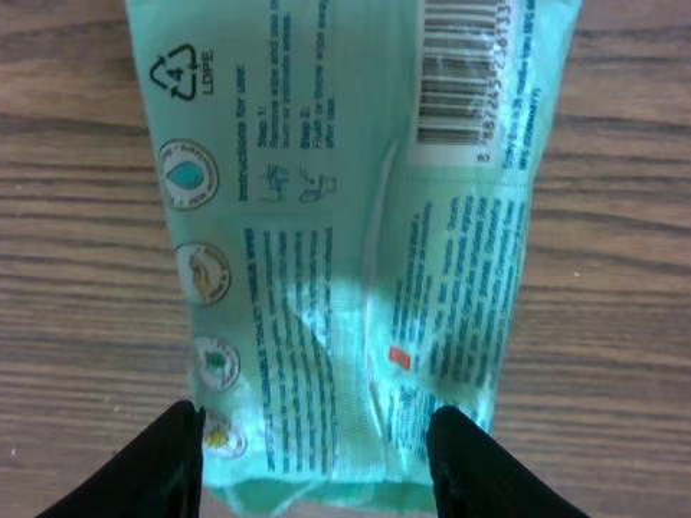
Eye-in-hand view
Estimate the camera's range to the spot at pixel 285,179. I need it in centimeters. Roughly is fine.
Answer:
8 centimeters.
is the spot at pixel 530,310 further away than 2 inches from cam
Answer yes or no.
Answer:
Yes.
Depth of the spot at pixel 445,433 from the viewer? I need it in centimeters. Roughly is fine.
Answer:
9 centimeters.
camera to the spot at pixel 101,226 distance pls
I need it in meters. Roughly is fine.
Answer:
0.11 meters.
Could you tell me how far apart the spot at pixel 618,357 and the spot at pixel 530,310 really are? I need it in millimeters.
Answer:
29 millimeters.
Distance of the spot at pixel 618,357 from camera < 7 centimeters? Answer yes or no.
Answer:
No.
